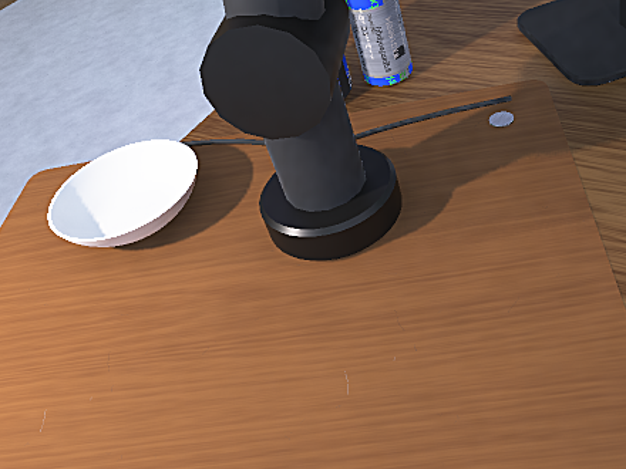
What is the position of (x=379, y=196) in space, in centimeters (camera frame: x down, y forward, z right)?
(-3.0, 56.8, 5.3)

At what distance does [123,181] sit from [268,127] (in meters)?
0.27

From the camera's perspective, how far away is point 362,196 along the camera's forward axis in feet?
1.88

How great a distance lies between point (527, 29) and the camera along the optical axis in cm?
74.4

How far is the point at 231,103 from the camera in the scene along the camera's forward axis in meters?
0.50

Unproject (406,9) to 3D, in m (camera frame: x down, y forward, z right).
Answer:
(-0.280, 0.873, 0.115)

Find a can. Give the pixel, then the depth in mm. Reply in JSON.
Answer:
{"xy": [374, 23], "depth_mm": 698}

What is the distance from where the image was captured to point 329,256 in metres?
0.57

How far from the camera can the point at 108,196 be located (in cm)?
72.2

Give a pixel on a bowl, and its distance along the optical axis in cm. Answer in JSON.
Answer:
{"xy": [124, 193], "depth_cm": 72.5}

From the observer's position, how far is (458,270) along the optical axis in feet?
1.75

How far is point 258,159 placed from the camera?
71.5 centimetres

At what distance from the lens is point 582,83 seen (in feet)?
2.15
